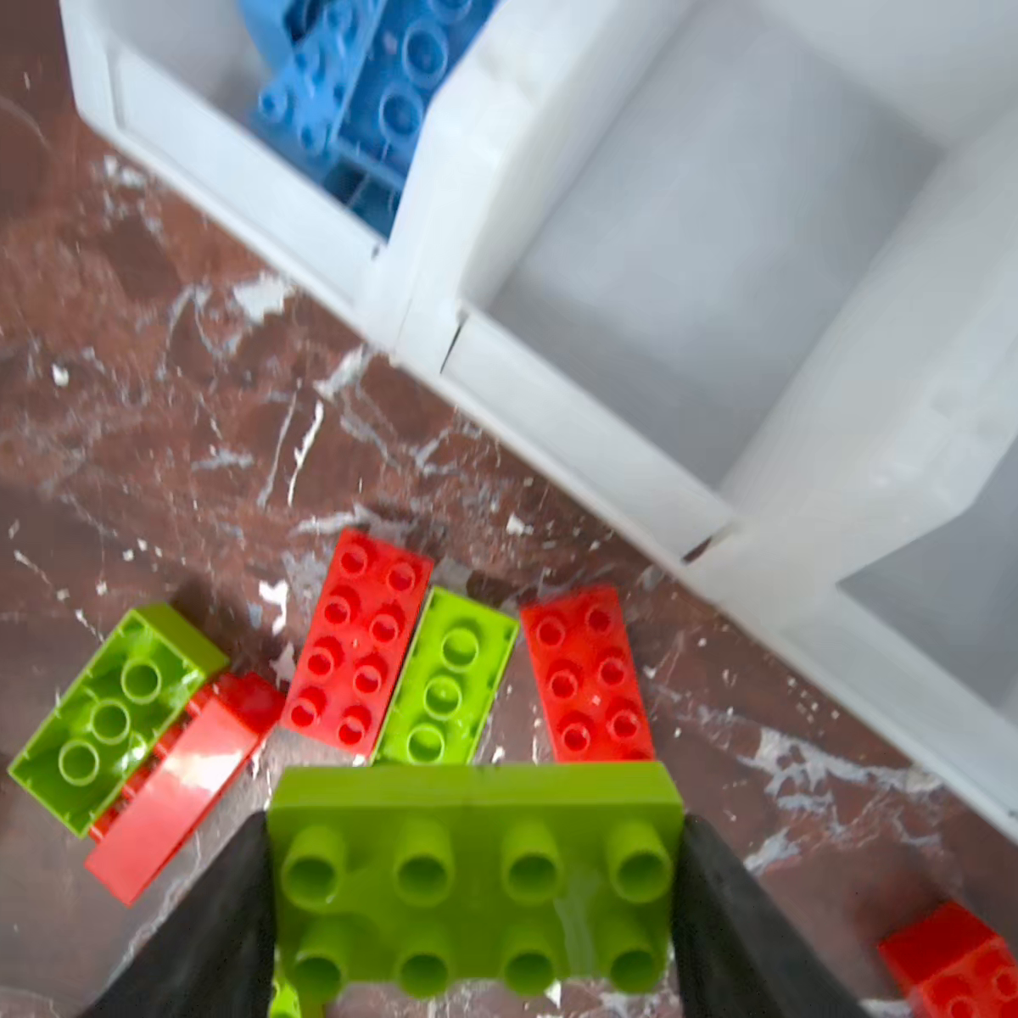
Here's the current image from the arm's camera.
1. To get the red lego at (372, 599) sliding away from the green lego at (158, 659), which side of it do I hit, left or right, camera view?
left
2. If the robot clears objects from right to left in the image, which does it pick first, the red lego at (372, 599) or the green lego at (158, 659)?
the red lego
